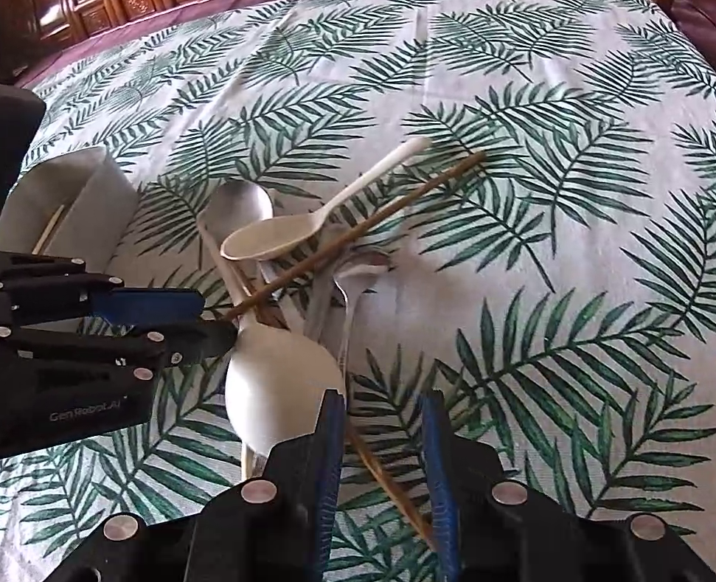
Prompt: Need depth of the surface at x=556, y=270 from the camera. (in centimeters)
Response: 22.3

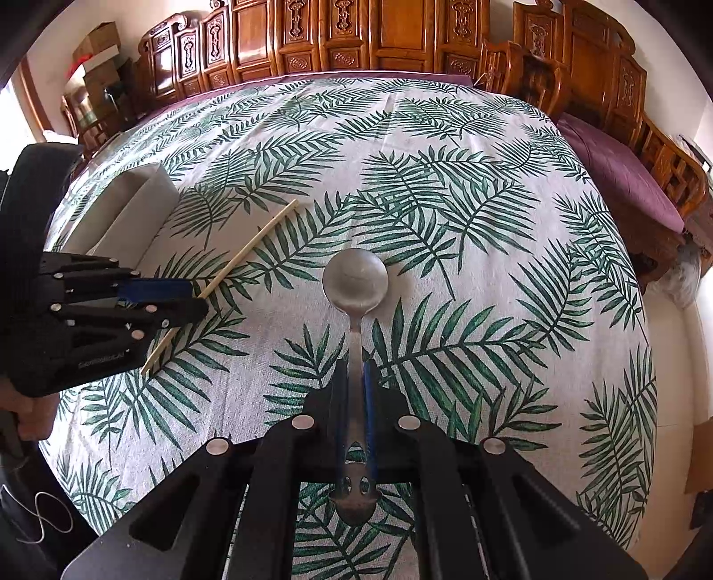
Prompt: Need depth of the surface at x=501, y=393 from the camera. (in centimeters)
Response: 14.0

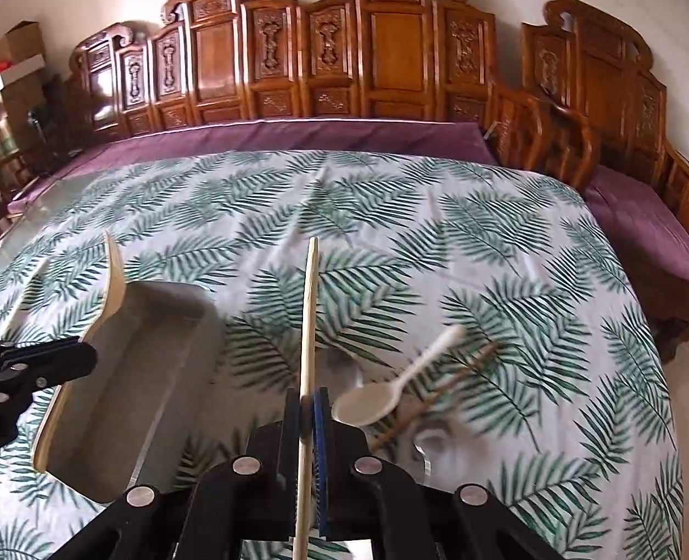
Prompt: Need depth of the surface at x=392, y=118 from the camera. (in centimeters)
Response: 111.7

